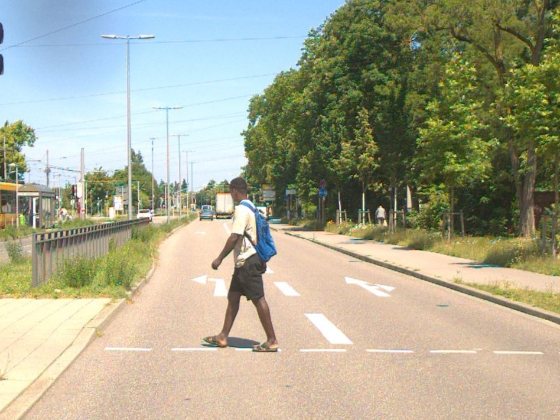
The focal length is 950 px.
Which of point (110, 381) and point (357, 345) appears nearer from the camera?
point (110, 381)

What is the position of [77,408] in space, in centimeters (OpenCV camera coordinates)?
(-152, 142, 710)

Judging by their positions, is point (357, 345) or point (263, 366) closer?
point (263, 366)

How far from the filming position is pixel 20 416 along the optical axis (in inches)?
262

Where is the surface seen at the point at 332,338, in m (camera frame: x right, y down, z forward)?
(0.60, 1.42, 11.14)

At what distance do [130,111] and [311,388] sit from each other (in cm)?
3503

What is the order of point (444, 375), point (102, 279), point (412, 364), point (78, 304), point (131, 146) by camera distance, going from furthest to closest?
point (131, 146), point (102, 279), point (78, 304), point (412, 364), point (444, 375)

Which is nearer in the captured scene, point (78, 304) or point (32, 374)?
point (32, 374)

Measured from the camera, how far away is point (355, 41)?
59.4 m

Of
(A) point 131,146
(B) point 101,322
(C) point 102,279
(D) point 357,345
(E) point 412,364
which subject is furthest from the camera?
(A) point 131,146

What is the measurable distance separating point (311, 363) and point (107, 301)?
5.67 m

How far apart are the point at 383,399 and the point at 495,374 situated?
1.85 metres

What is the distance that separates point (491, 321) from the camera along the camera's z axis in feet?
43.4

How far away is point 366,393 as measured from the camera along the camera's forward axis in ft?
25.9

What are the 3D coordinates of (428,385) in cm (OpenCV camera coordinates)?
(129, 146, 841)

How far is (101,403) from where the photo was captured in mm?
7348

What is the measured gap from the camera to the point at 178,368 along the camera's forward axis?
29.8 ft

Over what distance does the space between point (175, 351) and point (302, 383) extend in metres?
2.14

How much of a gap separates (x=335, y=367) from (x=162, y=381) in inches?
69.6

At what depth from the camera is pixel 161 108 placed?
7141 cm

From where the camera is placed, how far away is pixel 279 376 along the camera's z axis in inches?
342

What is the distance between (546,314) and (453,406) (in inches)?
263

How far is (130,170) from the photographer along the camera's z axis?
41.8m
